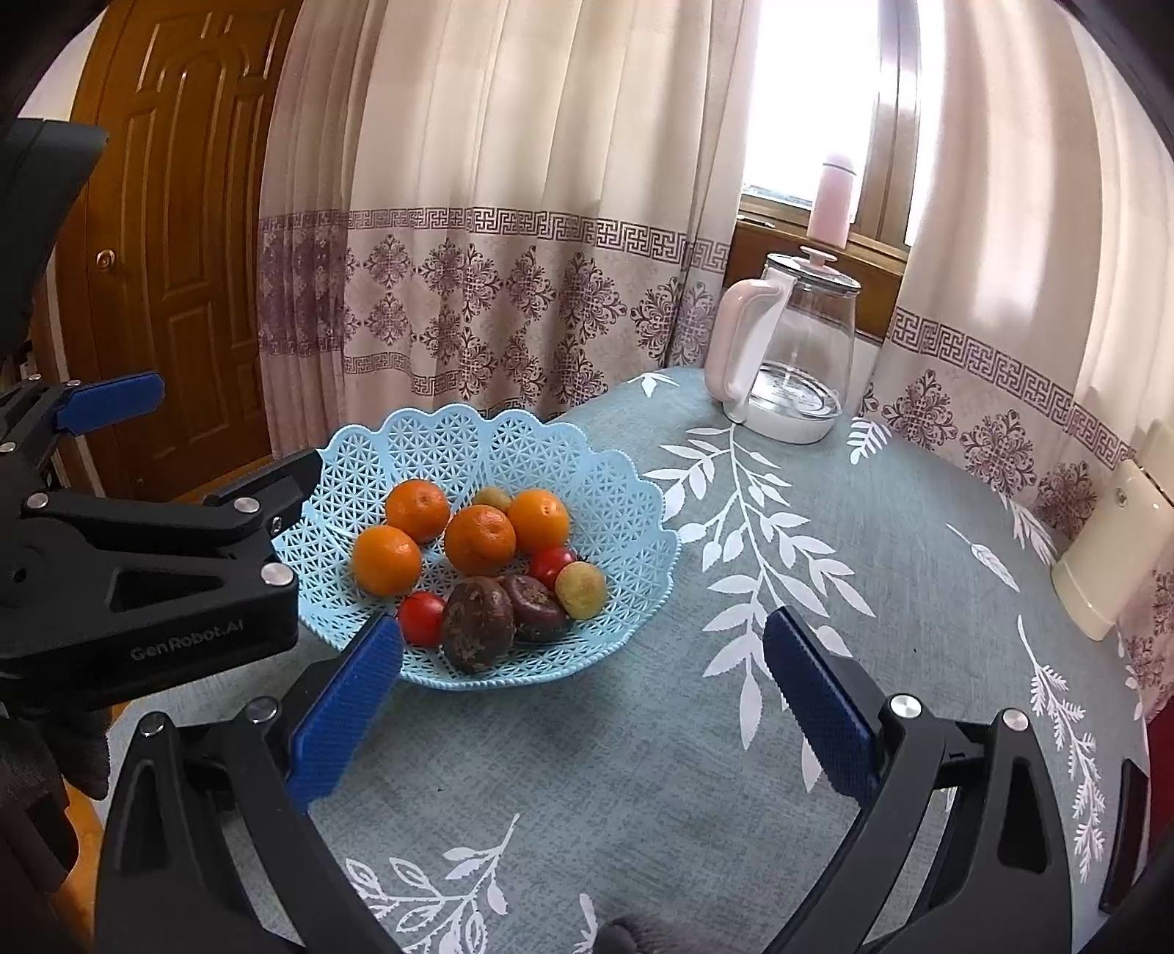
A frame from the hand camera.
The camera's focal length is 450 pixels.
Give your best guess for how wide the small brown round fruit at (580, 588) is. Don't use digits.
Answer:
Twenty-five millimetres.
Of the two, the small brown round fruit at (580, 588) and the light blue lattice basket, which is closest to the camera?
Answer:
The small brown round fruit.
